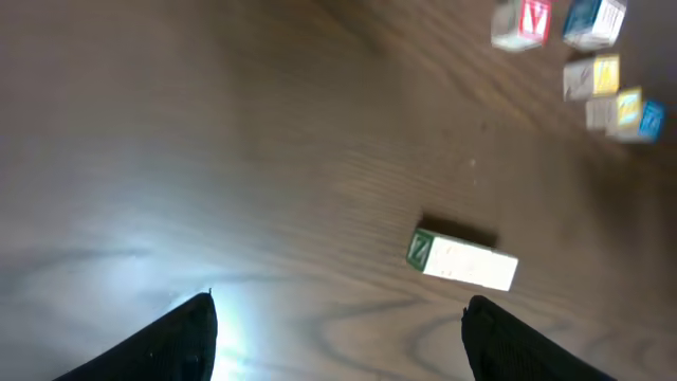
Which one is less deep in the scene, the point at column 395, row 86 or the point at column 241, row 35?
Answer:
the point at column 241, row 35
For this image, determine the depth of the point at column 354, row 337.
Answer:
approx. 286 mm
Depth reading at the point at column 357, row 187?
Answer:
approx. 269 mm
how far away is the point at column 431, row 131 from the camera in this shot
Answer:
approx. 283 mm
